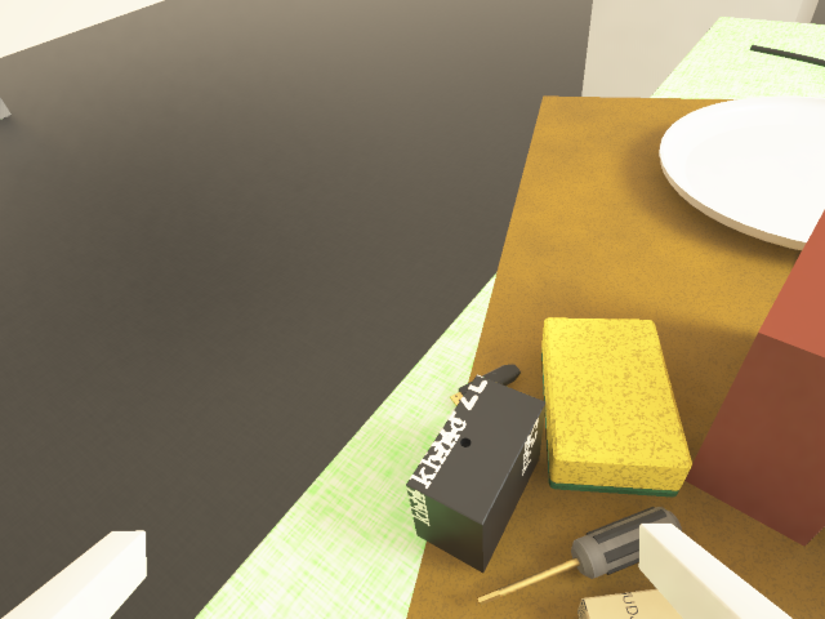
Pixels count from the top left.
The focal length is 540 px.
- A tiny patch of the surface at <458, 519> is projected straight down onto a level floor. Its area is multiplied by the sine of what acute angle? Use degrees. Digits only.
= 1
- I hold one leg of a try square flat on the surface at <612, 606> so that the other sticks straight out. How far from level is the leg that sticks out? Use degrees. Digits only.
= 90
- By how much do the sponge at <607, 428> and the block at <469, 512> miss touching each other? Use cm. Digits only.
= 0.4
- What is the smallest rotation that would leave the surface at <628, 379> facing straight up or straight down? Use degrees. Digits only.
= 0
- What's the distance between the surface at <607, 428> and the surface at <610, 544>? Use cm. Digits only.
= 5.4
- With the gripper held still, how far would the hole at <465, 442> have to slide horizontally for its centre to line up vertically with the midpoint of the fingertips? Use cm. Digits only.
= 9.4
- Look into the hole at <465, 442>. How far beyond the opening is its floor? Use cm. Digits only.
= 0.5
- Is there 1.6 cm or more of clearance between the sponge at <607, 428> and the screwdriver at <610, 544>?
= Nope.
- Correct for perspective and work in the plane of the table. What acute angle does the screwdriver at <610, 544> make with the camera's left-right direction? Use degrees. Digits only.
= 18
